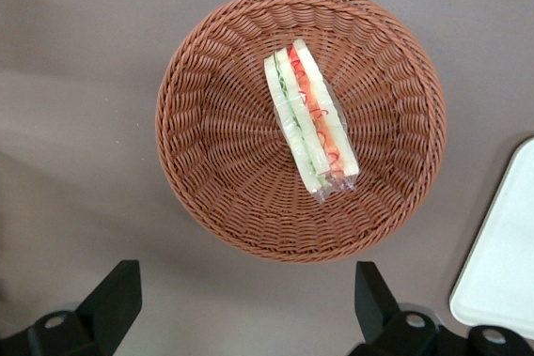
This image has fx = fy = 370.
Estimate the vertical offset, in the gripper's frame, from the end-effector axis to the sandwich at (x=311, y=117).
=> You'd move 5.3 centimeters up.
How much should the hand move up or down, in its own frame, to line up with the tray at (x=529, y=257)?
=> Go 12.8 centimeters down.
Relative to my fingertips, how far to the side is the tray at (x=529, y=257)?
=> Something like 32.6 centimeters to the right.
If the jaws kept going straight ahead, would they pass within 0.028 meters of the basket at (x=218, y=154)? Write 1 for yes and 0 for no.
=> 0
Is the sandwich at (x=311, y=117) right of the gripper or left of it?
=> Right for the sandwich at (x=311, y=117).
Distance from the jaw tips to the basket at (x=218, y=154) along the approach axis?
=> The basket at (x=218, y=154): 26.8 centimeters.
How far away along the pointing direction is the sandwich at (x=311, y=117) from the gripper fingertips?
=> It's 16.5 centimeters.
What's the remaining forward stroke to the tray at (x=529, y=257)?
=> About 26.6 centimeters, forward only.
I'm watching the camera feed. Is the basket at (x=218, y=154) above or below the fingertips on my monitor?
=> In the image, the basket at (x=218, y=154) is above the fingertips.
